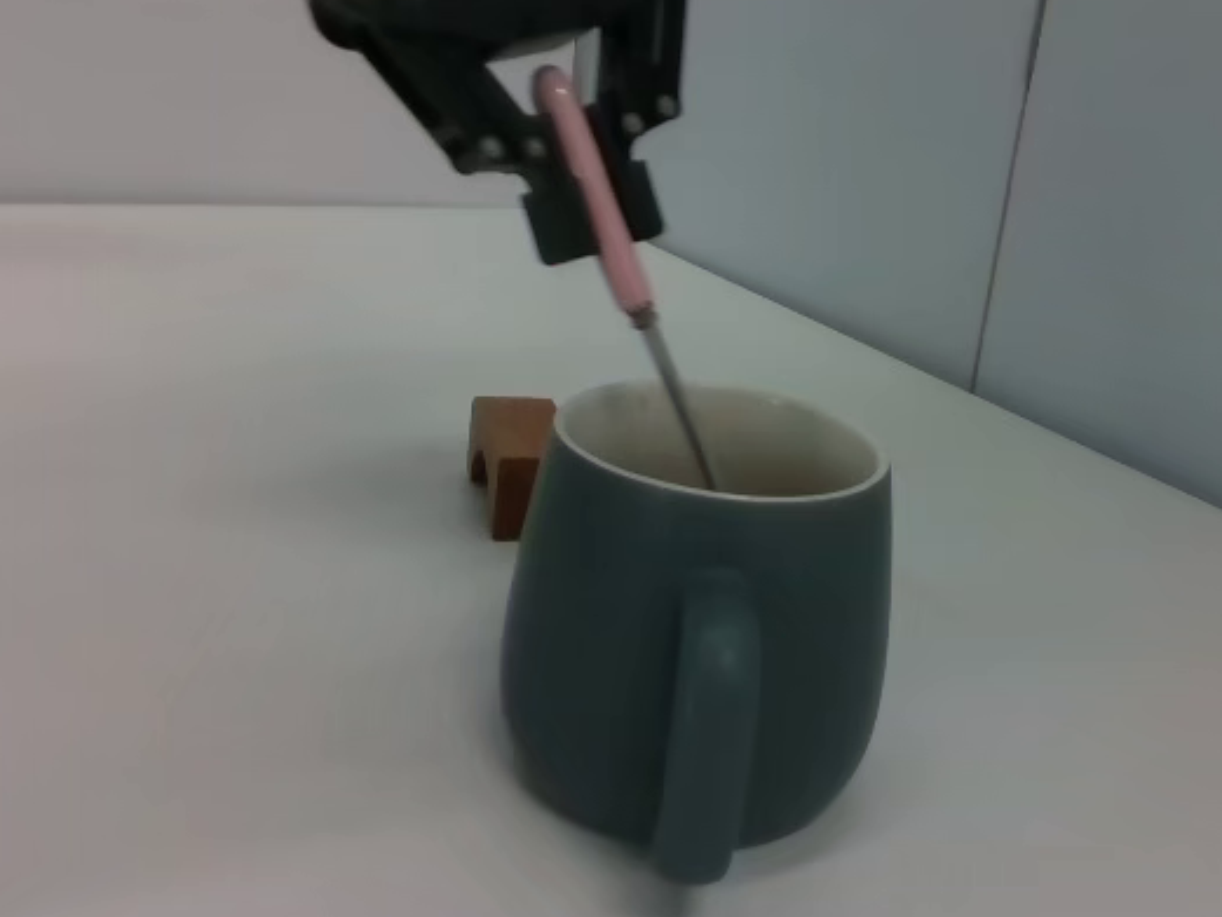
- Not the length, the width: how wide is the handle at 716,704?
- 16 millimetres.
- What's the physical length of the handle at 716,704?
- 61 millimetres.
- What's the camera depth reading for the handle at 716,704?
- 276 millimetres.
